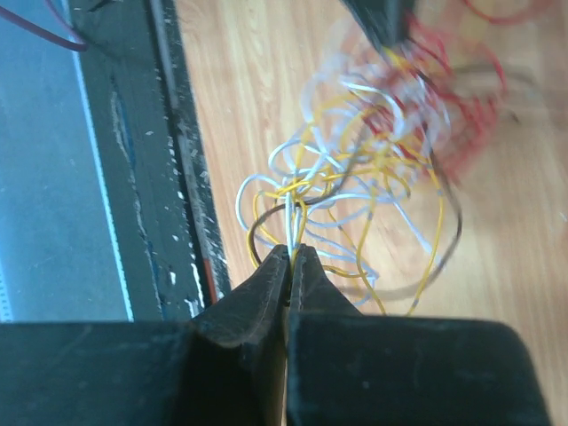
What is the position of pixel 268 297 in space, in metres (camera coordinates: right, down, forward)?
(-0.004, 0.021, 0.093)

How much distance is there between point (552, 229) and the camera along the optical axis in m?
0.199

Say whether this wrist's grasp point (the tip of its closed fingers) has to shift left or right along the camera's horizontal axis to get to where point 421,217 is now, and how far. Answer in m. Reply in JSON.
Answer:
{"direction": "right", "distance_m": 0.086}

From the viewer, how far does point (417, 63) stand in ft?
0.748

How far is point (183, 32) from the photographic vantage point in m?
0.340

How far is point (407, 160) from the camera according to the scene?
0.240 metres

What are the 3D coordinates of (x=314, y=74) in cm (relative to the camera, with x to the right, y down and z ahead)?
(2.2, -9.9, 27.1)

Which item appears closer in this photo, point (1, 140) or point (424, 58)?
point (424, 58)

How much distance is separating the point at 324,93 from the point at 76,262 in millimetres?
397

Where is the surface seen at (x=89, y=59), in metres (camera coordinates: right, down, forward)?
(-0.209, -0.166, 0.418)

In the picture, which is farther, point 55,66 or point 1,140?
point 1,140

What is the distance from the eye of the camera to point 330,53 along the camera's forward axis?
0.261 meters

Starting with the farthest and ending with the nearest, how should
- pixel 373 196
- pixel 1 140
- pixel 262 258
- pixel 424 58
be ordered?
pixel 1 140 → pixel 262 258 → pixel 373 196 → pixel 424 58

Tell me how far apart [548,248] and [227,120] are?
0.249 metres

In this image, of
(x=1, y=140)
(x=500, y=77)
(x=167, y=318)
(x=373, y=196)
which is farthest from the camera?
(x=1, y=140)

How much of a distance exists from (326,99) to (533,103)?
128 millimetres

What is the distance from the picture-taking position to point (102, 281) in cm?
46.6

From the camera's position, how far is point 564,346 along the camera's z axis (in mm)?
204

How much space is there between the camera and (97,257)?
0.465 metres

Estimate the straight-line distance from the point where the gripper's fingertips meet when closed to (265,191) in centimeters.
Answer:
16.6

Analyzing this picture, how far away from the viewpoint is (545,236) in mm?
202

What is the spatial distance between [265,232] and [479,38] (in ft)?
0.653

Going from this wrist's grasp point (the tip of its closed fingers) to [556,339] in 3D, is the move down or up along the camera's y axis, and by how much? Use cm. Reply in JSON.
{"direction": "down", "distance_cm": 5.4}

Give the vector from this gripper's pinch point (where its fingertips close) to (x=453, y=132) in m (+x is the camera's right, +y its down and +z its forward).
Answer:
(0.099, -0.065, 0.072)

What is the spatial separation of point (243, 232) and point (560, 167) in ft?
0.762

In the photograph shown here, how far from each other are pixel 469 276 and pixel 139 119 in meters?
0.330

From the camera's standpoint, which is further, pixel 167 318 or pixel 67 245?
pixel 67 245
